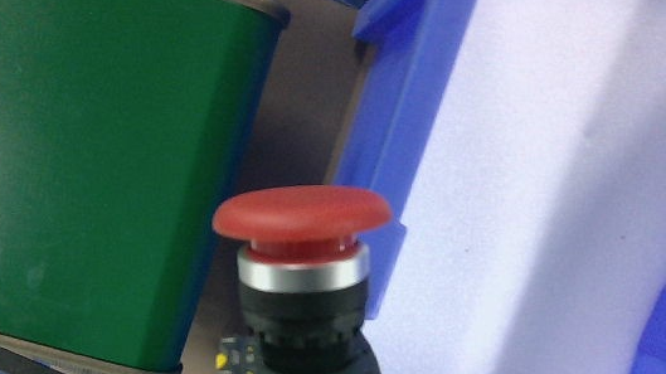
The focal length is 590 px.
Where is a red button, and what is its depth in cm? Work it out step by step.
Position in the image: (301, 223)
Edge pixels: (213, 224), (380, 224)
Span in pixels = 380 - 213 = 167 px
Real span ≈ 3.7 cm
Distance = focal length * real span / span in pixels = 590 * 3.7 / 167 = 13.1 cm
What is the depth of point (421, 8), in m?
0.18
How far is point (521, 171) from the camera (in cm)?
28.0
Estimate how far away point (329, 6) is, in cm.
28.9
